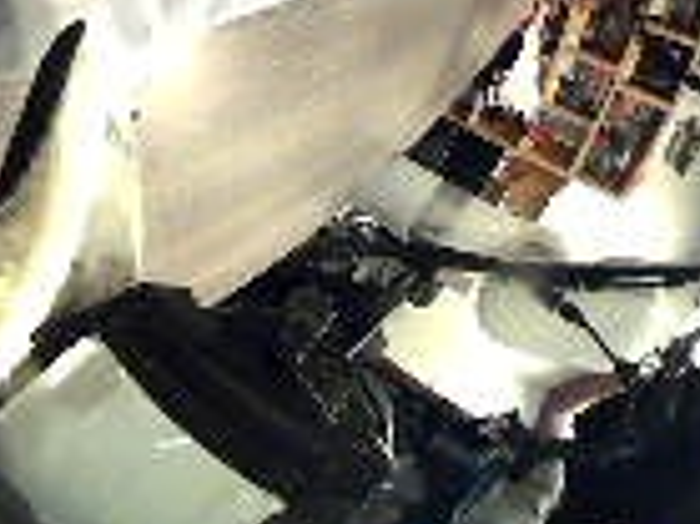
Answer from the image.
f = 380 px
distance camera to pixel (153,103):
12.9 centimetres
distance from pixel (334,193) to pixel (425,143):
213.0 centimetres
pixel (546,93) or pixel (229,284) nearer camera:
pixel (229,284)
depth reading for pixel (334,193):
33.1 centimetres
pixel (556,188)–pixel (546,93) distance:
76.1 centimetres
